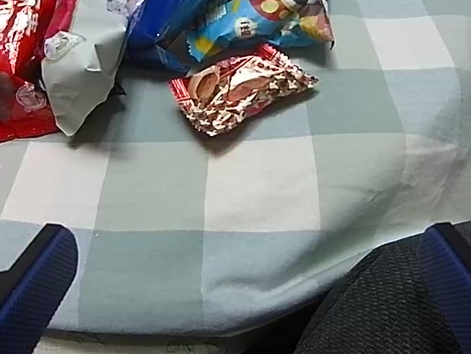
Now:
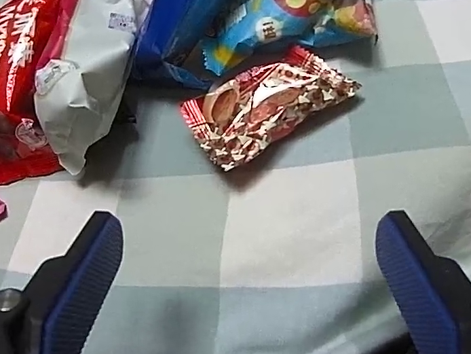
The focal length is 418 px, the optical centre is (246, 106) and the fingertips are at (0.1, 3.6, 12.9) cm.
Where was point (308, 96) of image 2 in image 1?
[277, 84]
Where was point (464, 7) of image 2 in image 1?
[405, 27]
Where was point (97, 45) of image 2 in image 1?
[100, 24]
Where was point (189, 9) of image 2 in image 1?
[181, 3]
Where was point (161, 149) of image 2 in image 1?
[146, 119]
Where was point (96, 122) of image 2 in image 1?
[105, 87]
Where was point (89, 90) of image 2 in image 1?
[100, 59]
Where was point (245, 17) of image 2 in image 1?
[225, 15]
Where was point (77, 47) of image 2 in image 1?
[83, 23]
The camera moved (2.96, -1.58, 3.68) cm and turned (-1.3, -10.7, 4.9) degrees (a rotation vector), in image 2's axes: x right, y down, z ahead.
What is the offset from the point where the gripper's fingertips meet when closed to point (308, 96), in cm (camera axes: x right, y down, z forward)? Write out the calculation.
Match in image 1: (277, 84)
Lens distortion: small
With the camera's turn undone = (277, 84) rotated by (1.3, 10.7, -4.9) degrees = (355, 68)
Parallax in x = 355 - 308 = 47 px
Pixels from centre = 355 - 246 = 109 px
Depth = (focal length * move right - pixels from centre * move ahead) / parallax = (418 * 2.96 - 109 * 3.68) / 47 = (1237.28 - 401.12) / 47 = 836.16 / 47 = 17.8 cm
Right of the camera = (x - centre x) * depth / focal length = (308 - 246) * 17.8 / 418 = 2.6 cm
Down from the camera = (y - centre y) * depth / focal length = (96 - 106) * 17.8 / 418 = -0.4 cm
From the fingertips = (right, down, depth) - fingertips = (2.6, -0.4, 17.8) - (0.1, 3.6, 12.9) = (2.5, -4.0, 4.9) cm
Would closing now pinch that exact spot? no
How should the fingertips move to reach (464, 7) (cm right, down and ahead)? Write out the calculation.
Match in image 1: (405, 27)
Lens distortion: too large to triangulate
Depth by eye ~ 21.9 cm
Right of the camera ~ 13.0 cm
Down from the camera ~ -5.9 cm
From the fingertips = (right, down, depth) - fingertips = (13.0, -5.9, 21.9) - (0.1, 3.6, 12.9) = (12.9, -9.5, 9.0) cm
Would closing now pinch that exact spot? no
